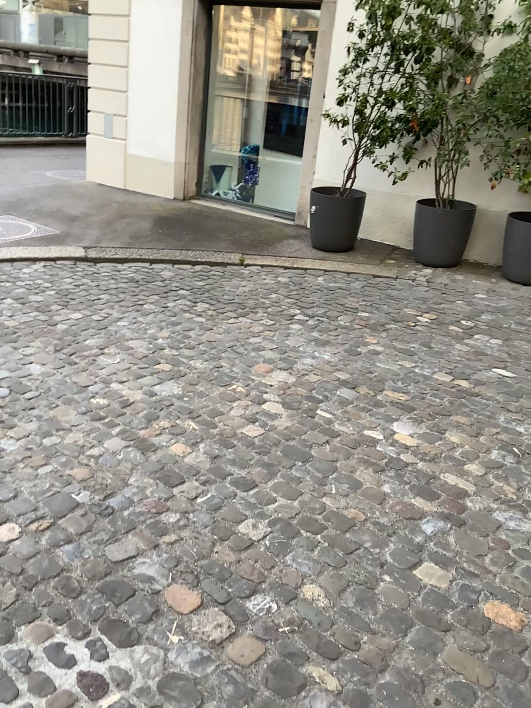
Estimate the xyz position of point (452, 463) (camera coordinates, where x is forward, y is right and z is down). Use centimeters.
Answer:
(281, 80, 47)

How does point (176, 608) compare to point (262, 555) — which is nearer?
point (176, 608)

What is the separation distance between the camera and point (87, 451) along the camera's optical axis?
8.89 ft

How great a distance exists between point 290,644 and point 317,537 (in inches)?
19.8

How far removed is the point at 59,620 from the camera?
6.14 feet

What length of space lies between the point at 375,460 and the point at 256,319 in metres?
1.80

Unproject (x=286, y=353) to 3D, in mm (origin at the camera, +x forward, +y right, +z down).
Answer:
(3852, 125, -3)

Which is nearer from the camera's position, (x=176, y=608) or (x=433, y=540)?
(x=176, y=608)

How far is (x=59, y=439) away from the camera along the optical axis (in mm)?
2793

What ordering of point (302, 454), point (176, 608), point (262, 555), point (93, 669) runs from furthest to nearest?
point (302, 454) → point (262, 555) → point (176, 608) → point (93, 669)

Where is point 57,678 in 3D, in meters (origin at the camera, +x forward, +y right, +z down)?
(1.69, -0.54, 0.84)

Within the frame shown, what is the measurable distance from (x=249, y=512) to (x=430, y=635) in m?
0.77

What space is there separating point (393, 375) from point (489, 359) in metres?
0.72

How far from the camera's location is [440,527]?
238 cm

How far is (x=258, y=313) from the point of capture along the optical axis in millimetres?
4493

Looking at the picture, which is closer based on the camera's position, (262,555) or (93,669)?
(93,669)

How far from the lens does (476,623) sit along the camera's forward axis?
1.96m

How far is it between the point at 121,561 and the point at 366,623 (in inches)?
31.3

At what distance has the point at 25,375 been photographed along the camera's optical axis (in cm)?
339

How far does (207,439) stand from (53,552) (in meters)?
0.89

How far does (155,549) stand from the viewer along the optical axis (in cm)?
217

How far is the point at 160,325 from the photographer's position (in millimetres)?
4167

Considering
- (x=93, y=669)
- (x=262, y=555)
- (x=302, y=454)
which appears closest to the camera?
(x=93, y=669)
